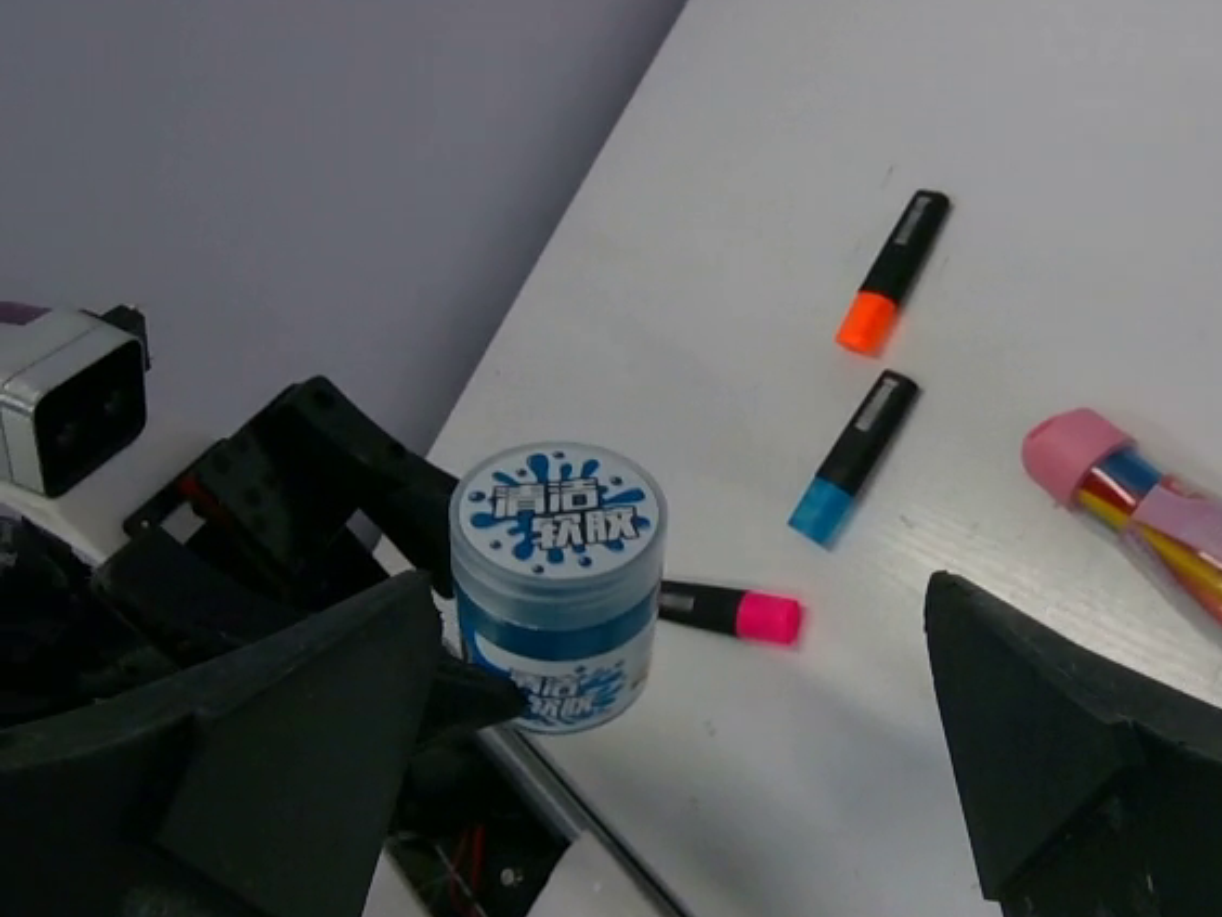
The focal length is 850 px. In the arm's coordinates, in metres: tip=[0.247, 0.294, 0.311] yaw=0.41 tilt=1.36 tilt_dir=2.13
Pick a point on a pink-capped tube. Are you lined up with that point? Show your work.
Pink-capped tube: at (1173, 530)
Spot straight below the gripper: (1105, 765)
Gap right in the image ≈ 0.052 m
Gap up in the image ≈ 0.081 m
Image right, in the arm's axes = (cos(yaw), sin(yaw)) = (cos(0.41), sin(0.41)) = (0.917, 0.399)
Image up, in the arm's axes = (-sin(yaw), cos(yaw)) = (-0.399, 0.917)
Move = gap right · image right + gap up · image up = 0.052 · (0.917, 0.399) + 0.081 · (-0.399, 0.917) = (0.015, 0.095) m
New position = tip + move = (0.247, 0.294) + (0.015, 0.095) = (0.262, 0.389) m
Length of the move = √(0.015² + 0.095²) = 0.096 m
Lined up (within 0.02 m)? 0.096 ≥ 0.02, so no
